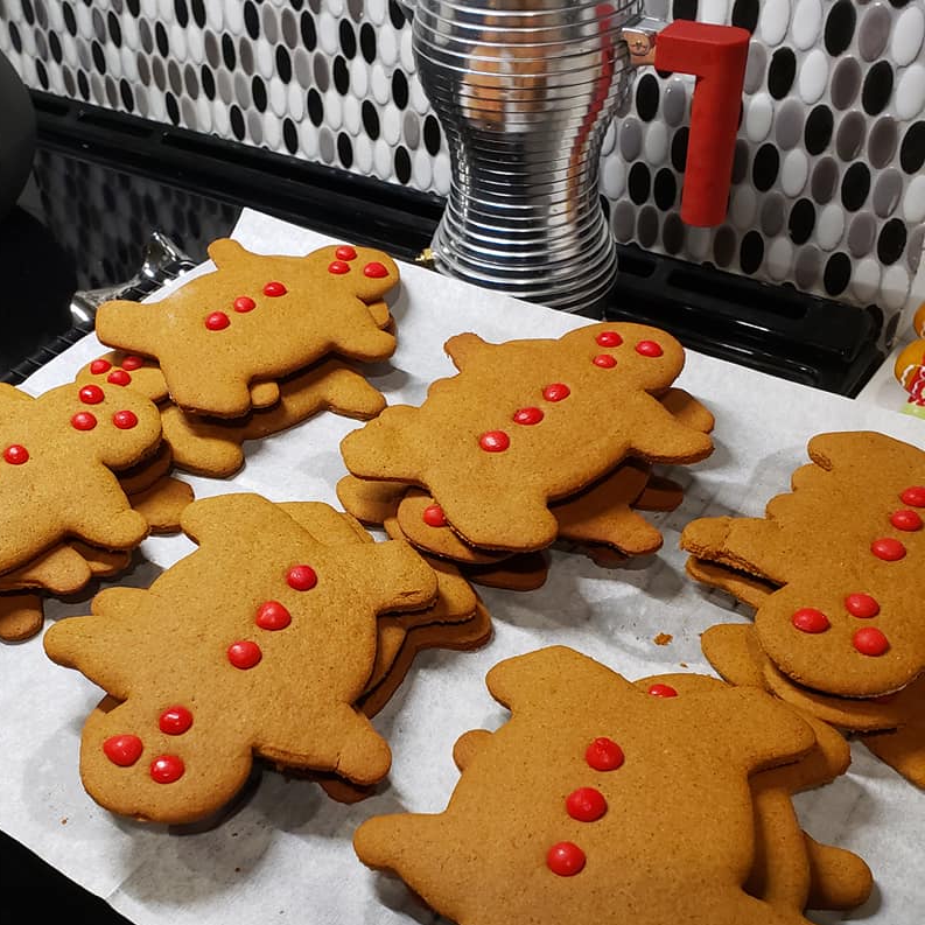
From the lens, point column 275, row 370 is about 687 millimeters away.
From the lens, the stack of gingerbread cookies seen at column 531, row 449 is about 630 millimeters away.
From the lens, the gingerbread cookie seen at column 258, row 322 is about 698 millimeters away.
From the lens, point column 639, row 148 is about 762 millimeters away.
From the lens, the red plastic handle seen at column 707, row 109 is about 661 millimeters away.
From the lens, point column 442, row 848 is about 530 millimeters away.
